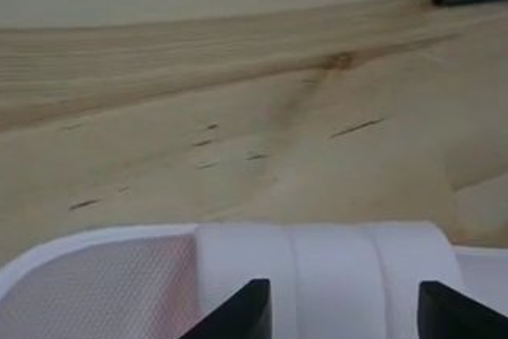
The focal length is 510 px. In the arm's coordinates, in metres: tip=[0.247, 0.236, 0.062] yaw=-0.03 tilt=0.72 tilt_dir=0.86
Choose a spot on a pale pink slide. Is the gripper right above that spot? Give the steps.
Pale pink slide: pixel (86, 304)
Spot straight below the gripper: (292, 311)
Error right in the image: about -0.046 m
Error up in the image: about 0.002 m
Image right, in the arm's axes = (cos(yaw), sin(yaw)) = (cos(-0.03), sin(-0.03)) = (1.000, -0.030)
Image up, in the arm's axes = (-sin(yaw), cos(yaw)) = (0.030, 1.000)
Move = error right * image right + error up * image up = -0.046 * (1.000, -0.030) + 0.002 * (0.030, 1.000) = (-0.046, 0.003) m
New position = tip + move = (0.247, 0.236) + (-0.046, 0.003) = (0.201, 0.239) m
Distance to move = sqrt((-0.046)^2 + 0.003^2) = 0.046 m
Lined up (within 0.02 m)? 0.046 >= 0.02, so no
